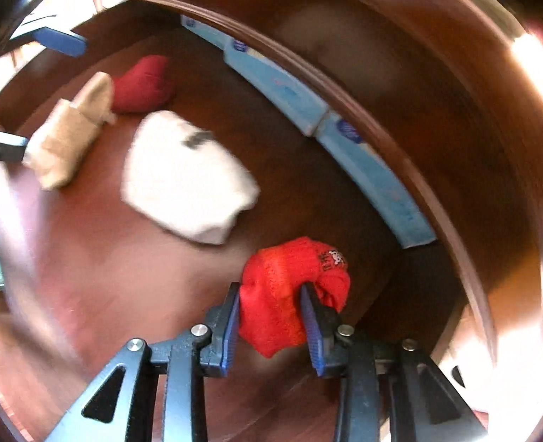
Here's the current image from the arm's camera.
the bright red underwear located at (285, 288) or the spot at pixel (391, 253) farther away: The spot at pixel (391, 253).
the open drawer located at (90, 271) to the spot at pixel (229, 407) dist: 5.9 inches.
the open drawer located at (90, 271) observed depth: 4.7 inches.
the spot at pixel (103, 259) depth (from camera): 4.9 inches.
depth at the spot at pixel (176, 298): 5.3 inches.
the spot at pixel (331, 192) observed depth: 7.2 inches.
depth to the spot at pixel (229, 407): 4.6 inches.
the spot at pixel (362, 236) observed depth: 7.0 inches.
